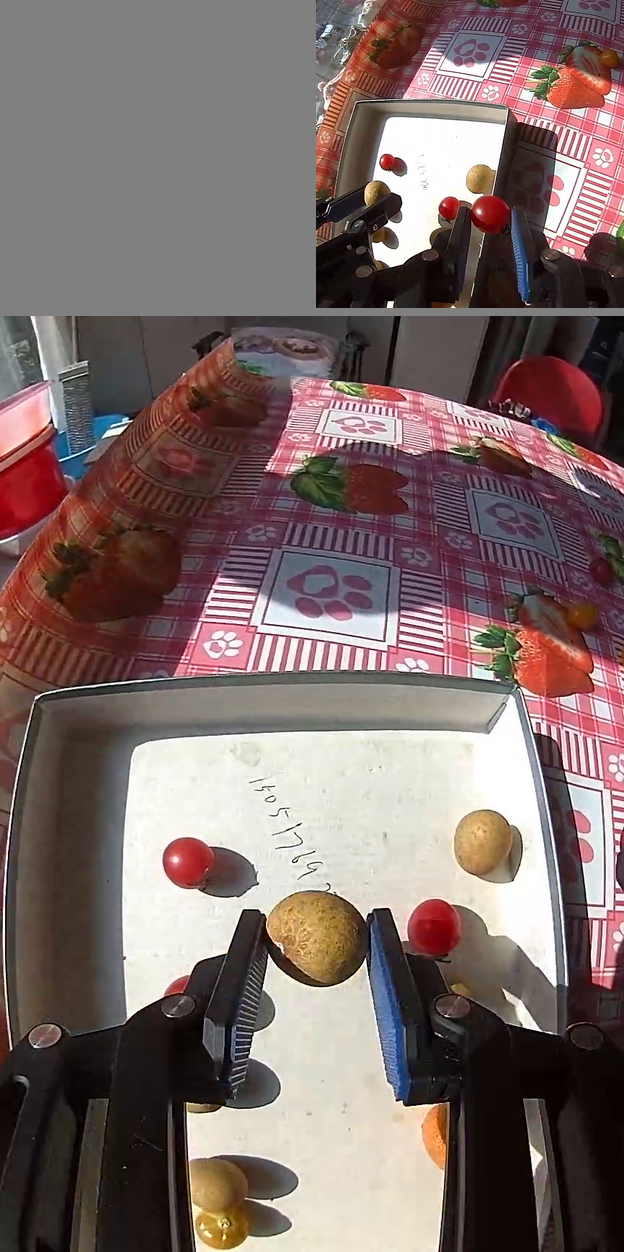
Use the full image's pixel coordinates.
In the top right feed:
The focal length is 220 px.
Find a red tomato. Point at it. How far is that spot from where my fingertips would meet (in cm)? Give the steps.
Where the fingertips would meet: pixel (490, 218), depth ~ 12.9 cm
Red tomato: pixel (490, 213), depth ~ 11.3 cm
Ahead = object depth - fingertip depth = 11.3 - 12.9 = -1.6 cm
Right of the fingertips ~ 0.0 cm
Down from the fingertips ~ -0.7 cm
Distance = sqrt(ahead**2 + right**2 + down**2) = sqrt((-1.6)**2 + 0.0**2 + (-0.7)**2) = 1.7 cm
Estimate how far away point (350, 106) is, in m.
0.270
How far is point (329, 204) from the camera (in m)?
0.144
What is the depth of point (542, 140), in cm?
20.0
